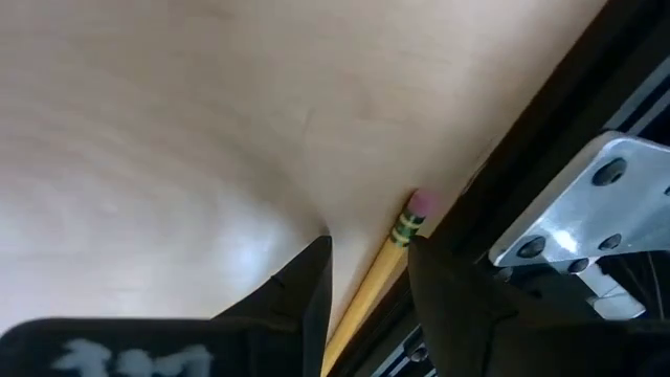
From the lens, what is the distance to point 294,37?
0.209ft

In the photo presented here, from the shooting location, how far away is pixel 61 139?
0.200 feet

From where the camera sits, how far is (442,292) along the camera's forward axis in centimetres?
7.8

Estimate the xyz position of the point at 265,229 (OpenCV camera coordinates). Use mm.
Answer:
(-20, 11, 94)

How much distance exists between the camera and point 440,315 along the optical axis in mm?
80

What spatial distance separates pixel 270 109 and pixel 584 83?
8.4cm

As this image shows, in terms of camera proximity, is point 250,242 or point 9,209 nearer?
point 9,209

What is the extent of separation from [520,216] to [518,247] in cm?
1.0

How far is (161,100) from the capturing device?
0.205 feet

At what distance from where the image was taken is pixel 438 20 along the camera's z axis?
0.235 feet

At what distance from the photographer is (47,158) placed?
0.06 m

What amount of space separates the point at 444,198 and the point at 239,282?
72 mm

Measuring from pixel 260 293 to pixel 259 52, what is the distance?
0.152 feet

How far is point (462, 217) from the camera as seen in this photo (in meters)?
0.12

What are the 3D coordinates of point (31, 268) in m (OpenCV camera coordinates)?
(-0.069, 0.018, 0.076)

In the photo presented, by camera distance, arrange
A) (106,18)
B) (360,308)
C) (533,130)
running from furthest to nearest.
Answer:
(360,308) → (533,130) → (106,18)

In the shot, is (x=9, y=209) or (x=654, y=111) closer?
(x=9, y=209)
